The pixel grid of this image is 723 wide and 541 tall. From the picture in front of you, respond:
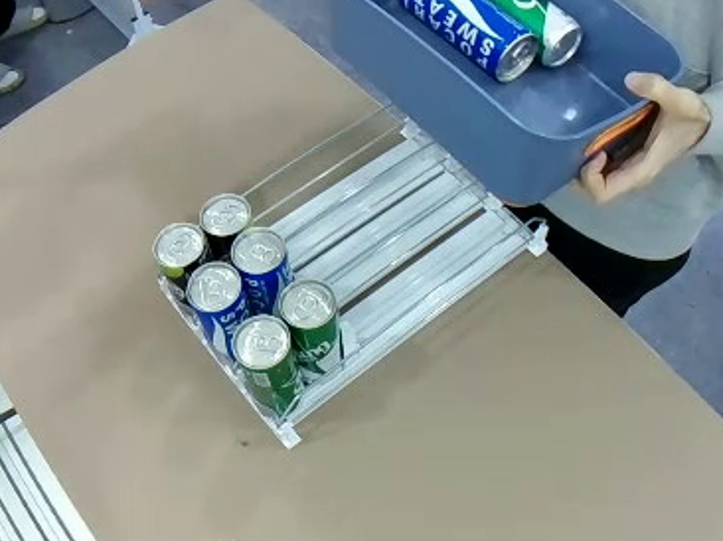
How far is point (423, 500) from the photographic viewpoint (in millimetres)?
672

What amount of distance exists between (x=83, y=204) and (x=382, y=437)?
49.1 cm

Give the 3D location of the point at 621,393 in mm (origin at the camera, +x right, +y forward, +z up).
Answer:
(280, 722, -129)

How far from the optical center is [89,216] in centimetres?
86.7

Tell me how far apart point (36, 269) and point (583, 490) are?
692 millimetres

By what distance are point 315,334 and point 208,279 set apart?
0.367 feet

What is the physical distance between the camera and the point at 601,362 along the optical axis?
74.2cm

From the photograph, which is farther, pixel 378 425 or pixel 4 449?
pixel 4 449

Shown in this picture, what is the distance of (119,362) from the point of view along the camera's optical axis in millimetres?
763

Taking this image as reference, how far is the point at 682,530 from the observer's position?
2.105 ft

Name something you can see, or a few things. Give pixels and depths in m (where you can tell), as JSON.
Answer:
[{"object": "dark blue tub", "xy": [492, 66], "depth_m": 0.600}, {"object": "clear three-lane dispenser", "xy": [364, 253]}]

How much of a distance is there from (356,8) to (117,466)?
510 millimetres

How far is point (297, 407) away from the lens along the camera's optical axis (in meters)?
0.71

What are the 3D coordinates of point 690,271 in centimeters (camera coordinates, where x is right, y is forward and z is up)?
(91.2, 183.6, 1.6)

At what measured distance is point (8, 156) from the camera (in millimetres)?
929

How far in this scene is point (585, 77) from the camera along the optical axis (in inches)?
25.14

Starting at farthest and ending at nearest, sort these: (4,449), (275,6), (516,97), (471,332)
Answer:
1. (275,6)
2. (4,449)
3. (471,332)
4. (516,97)
